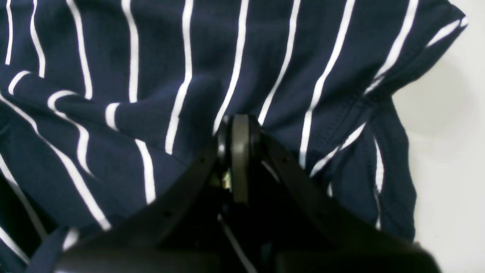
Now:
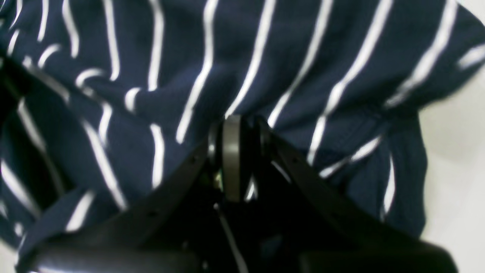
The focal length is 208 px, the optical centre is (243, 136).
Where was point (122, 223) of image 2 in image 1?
on the gripper
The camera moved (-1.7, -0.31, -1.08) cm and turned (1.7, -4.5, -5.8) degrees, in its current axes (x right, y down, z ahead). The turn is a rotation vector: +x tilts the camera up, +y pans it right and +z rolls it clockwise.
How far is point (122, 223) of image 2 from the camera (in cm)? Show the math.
Same point in image 1: it moves with the camera, so can't triangulate
Estimated depth: about 5.3 cm
